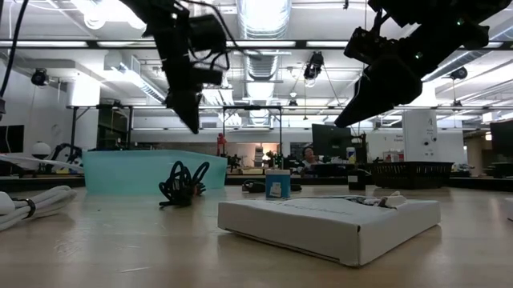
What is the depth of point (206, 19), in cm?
52.4
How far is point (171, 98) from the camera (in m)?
0.455
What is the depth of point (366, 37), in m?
0.339
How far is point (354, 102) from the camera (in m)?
0.361
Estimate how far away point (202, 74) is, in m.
0.515
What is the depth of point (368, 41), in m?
0.339
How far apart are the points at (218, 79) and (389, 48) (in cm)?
30.8
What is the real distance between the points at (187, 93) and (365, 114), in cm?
29.2
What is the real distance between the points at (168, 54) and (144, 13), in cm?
8.7
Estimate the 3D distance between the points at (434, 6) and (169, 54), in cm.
42.6
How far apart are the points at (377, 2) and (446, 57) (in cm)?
11.7
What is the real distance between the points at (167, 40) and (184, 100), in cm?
12.3
